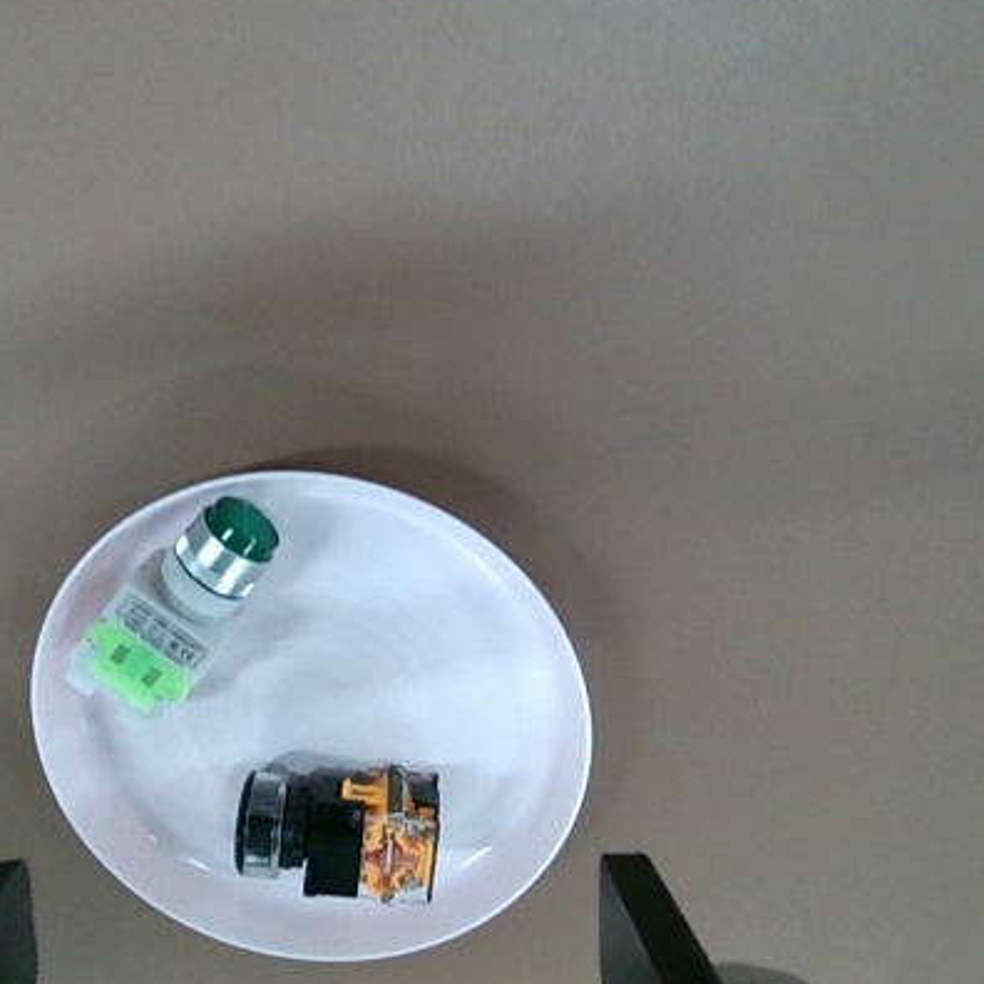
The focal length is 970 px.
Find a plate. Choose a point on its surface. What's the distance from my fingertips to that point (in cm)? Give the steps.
Where the fingertips would meet: pixel (314, 873), depth ≈ 16.4 cm
Plate: pixel (498, 667), depth ≈ 31.5 cm
Ahead = object depth - fingertip depth = 31.5 - 16.4 = 15.1 cm
Right of the fingertips ≈ 5.0 cm
Down from the fingertips ≈ -1.3 cm
Straight-line distance = √(ahead² + right² + down²) = √(15.1² + 5.0² + (-1.3)²) = 16.0 cm
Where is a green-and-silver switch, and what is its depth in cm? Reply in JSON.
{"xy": [185, 595], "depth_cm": 28.9}
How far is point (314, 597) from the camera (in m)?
0.315
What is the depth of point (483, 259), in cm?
27.4
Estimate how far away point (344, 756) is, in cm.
33.5
